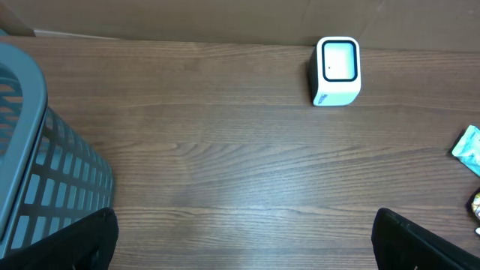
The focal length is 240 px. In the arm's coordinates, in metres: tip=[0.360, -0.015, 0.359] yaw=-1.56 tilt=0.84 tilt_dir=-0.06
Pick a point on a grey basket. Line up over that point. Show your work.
Grey basket: at (45, 172)
Spot straight below the gripper: (224, 229)
Error right in the image ≈ -0.182 m
Error up in the image ≈ 0.049 m
Image right, in the arm's axes = (cos(yaw), sin(yaw)) = (cos(-1.56), sin(-1.56)) = (0.011, -1.000)
Image up, in the arm's axes = (-sin(yaw), cos(yaw)) = (1.000, 0.011)
Move = error right * image right + error up * image up = -0.182 * (0.011, -1.000) + 0.049 * (1.000, 0.011) = (0.047, 0.183) m
New position = tip + move = (0.360, -0.015) + (0.047, 0.183) = (0.407, 0.168) m
Distance to move = sqrt(0.047^2 + 0.183^2) = 0.189 m
Lined up to begin with (within 0.02 m)? 0.189 >= 0.02, so no
